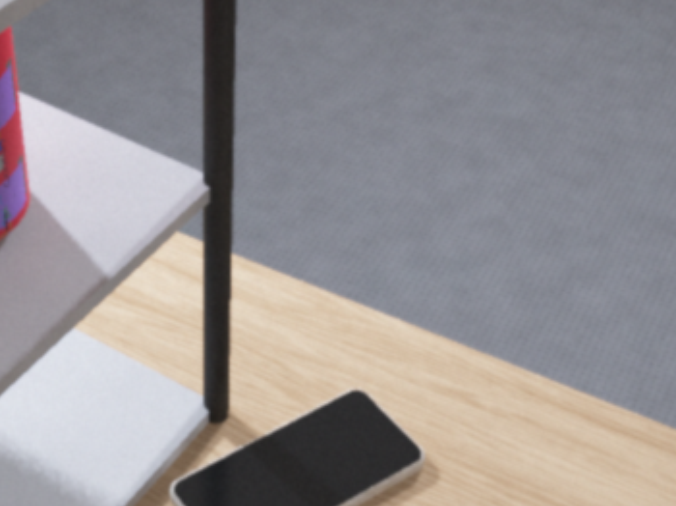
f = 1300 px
Which object lies further away from the lens, the surface at x=582, y=450 or the surface at x=452, y=309?
[A] the surface at x=582, y=450 [B] the surface at x=452, y=309
Answer:
B
From where this photo was taken, how far away is the phone at x=294, y=479?
[A] 29.8 inches [B] 18.0 inches
Answer:
A
What's the camera's distance to the surface at x=298, y=466?
[A] 57.9 inches [B] 30.1 inches
Answer:
B
What is the depth value of the surface at x=389, y=6?
[A] 239.9 inches [B] 115.5 inches
Answer:
B
How far into the scene is the surface at x=406, y=472, counting from the camera?
[A] 30.3 inches [B] 20.1 inches [C] 8.9 inches [D] 13.4 inches
Answer:
A
What's the z-distance of the surface at x=667, y=458 from the camera?
[A] 49.8 inches [B] 31.5 inches
Answer:
B
Along the viewing direction, how far away is the surface at x=505, y=116?
[A] 72.9 inches [B] 149.1 inches [C] 104.3 inches [D] 51.0 inches
Answer:
C
